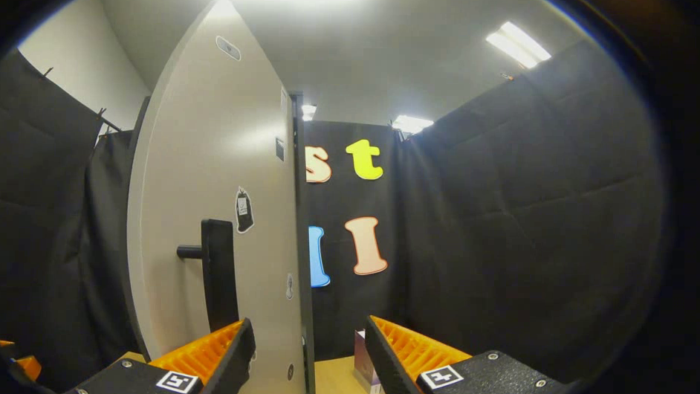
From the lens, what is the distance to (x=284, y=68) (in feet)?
5.831

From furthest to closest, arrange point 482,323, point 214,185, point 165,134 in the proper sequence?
point 482,323 → point 214,185 → point 165,134

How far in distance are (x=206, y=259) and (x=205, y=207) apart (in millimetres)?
52

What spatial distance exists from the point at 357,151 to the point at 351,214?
376mm

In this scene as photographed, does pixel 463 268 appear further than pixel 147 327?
Yes

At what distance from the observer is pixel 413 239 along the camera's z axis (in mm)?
1061

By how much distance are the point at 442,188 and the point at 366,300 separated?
635 mm

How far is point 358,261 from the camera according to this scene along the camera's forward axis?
0.977 m

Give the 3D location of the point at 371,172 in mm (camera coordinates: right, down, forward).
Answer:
(106, -134, 1160)

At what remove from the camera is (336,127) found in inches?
47.18

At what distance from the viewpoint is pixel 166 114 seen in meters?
0.103

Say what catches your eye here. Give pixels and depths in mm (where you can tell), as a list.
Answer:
- door (214, 187): 157 mm
- small sticker (244, 209)

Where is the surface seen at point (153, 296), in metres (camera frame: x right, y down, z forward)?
(-0.093, 0.054, 0.076)

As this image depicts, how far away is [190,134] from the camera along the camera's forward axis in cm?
12.8

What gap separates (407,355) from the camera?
9.2 cm

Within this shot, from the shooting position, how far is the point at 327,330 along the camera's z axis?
835 mm

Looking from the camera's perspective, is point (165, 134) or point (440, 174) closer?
point (165, 134)

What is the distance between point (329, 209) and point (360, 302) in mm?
476
